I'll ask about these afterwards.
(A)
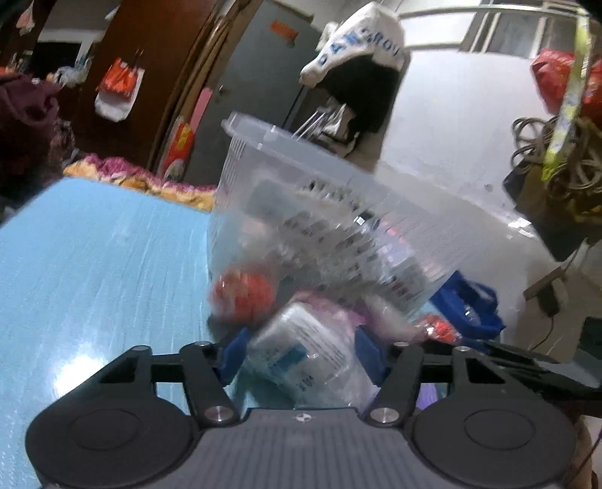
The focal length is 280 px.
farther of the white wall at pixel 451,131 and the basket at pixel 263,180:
The white wall.
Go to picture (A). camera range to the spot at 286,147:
156 millimeters.
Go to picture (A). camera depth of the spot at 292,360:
142 millimeters.
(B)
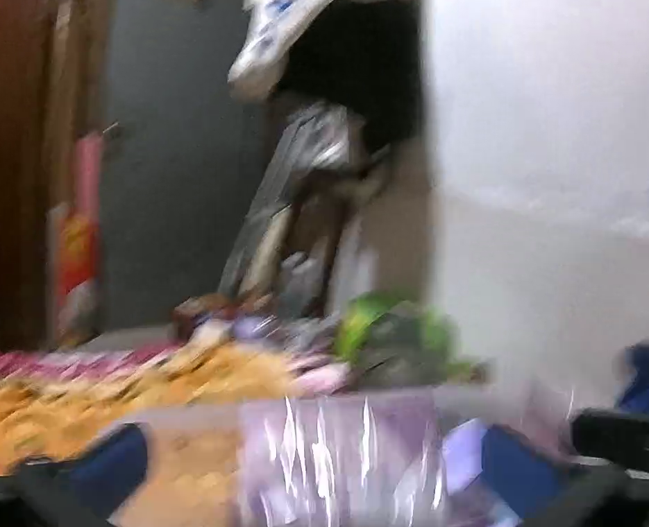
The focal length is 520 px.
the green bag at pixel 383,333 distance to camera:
884 millimeters.
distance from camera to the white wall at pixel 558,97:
909 millimeters.
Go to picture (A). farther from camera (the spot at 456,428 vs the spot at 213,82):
The spot at 213,82.
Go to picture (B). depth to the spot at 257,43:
1078 millimeters.
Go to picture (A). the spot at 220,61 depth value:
1981 millimeters.
